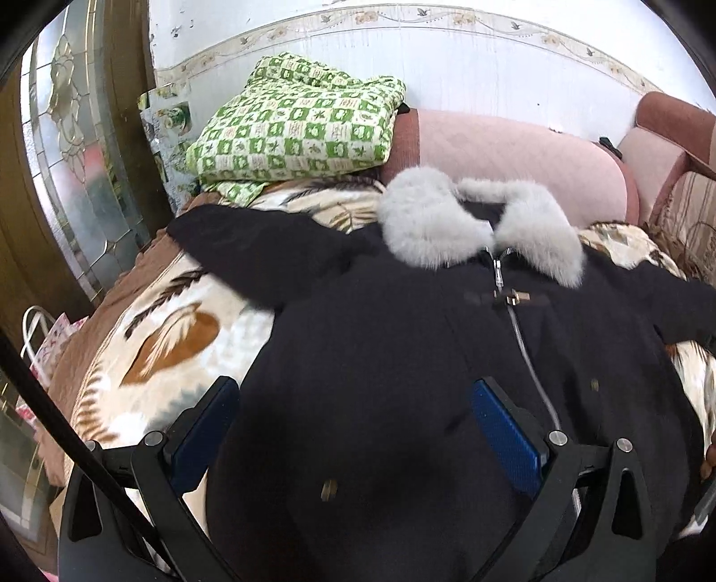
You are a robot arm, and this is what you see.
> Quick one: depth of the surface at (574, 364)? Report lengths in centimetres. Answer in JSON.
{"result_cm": 21.5}
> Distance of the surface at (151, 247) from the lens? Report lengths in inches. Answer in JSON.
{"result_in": 19.4}
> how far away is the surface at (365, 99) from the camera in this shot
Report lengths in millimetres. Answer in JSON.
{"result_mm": 466}
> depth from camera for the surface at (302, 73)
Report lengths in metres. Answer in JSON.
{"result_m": 0.591}
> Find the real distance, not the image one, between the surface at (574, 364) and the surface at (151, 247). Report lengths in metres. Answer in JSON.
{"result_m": 0.769}
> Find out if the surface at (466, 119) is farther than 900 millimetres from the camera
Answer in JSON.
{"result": false}
